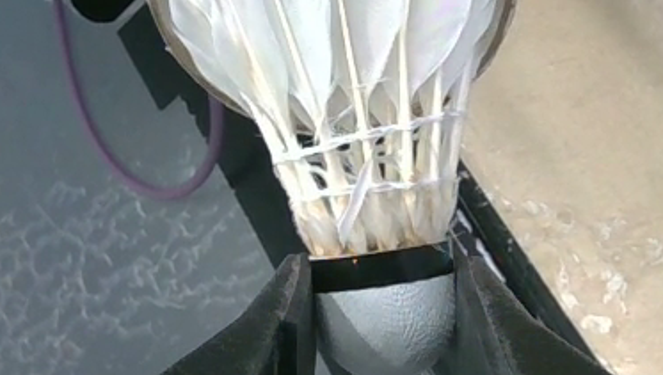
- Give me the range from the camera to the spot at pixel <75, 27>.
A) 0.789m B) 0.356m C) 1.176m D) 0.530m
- D
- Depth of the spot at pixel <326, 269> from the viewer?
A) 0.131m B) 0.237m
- A
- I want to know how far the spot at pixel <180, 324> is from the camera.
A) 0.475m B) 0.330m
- A
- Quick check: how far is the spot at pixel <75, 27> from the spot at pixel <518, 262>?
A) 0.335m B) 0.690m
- A
